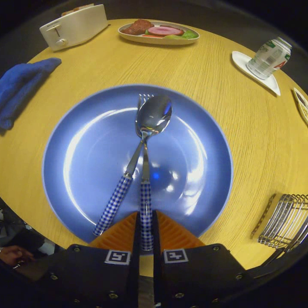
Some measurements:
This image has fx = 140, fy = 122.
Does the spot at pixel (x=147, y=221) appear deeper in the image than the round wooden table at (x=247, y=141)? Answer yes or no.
No
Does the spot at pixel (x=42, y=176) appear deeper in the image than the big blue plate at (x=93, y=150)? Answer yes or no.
No
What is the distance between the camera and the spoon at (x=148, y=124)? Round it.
15 centimetres
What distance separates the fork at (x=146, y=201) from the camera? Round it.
13 centimetres
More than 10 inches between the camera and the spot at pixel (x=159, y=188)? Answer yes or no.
No
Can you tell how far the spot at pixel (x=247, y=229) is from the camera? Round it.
15 centimetres
